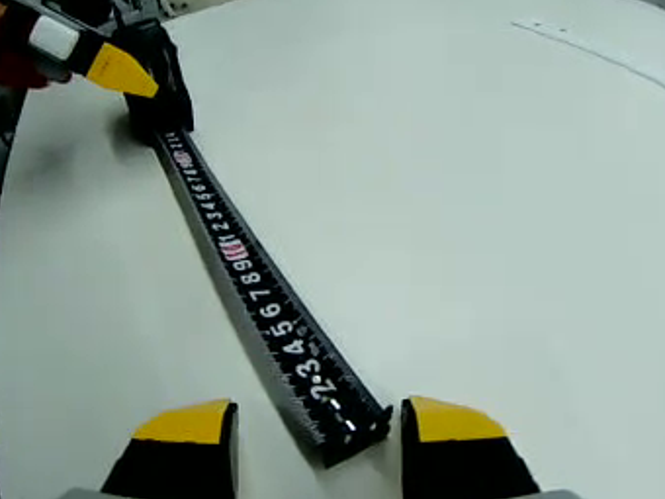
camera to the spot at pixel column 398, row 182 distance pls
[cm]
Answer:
around 22.7 cm
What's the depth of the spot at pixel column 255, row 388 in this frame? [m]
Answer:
around 0.150 m
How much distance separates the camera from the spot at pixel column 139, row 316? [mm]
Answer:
around 176 mm
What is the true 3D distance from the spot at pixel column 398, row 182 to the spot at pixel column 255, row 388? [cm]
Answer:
around 13.5 cm
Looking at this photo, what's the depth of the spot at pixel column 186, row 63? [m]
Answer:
around 0.404 m
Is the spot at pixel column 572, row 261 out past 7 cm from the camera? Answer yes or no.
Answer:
yes
